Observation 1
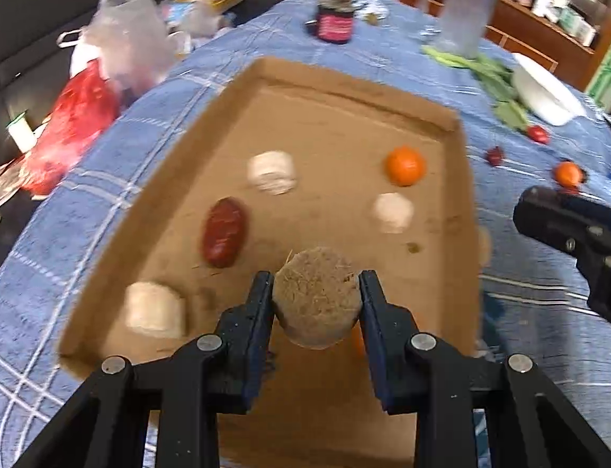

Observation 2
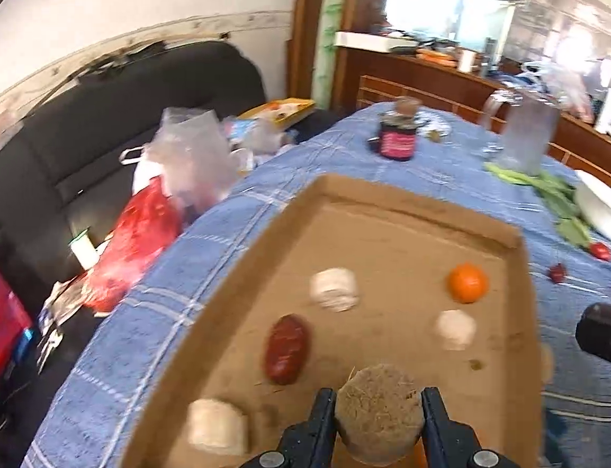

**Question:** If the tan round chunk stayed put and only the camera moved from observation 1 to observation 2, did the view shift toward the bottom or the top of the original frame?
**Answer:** the top

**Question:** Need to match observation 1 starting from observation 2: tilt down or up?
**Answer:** down

